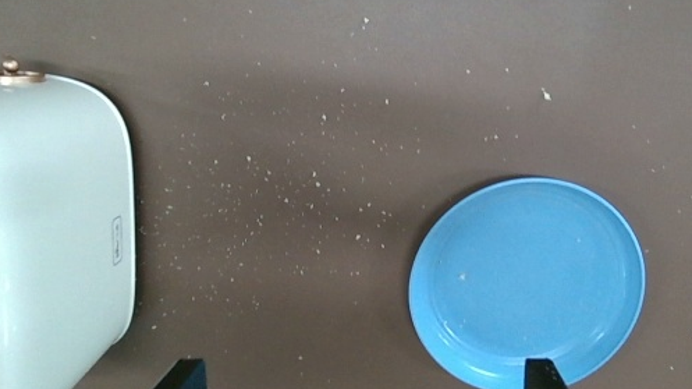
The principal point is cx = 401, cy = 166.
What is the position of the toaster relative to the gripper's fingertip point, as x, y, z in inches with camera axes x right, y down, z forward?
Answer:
(-7.9, -2.4, 5.8)
